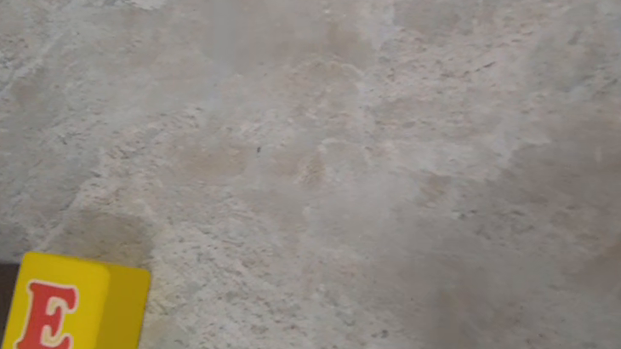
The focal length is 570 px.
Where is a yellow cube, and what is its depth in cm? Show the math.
Pixel: (79, 300)
Opposite edges: (10, 309), (140, 334)
Size in the image = sqrt((140 - 10)^2 + (334 - 309)^2) = 132 px
Physical size: about 3.5 cm
Depth = focal length * physical size / size in the image = 570 * 3.5 / 132 = 15.1 cm
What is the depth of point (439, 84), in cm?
16.0
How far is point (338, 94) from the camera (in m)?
0.168
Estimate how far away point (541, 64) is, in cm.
15.3
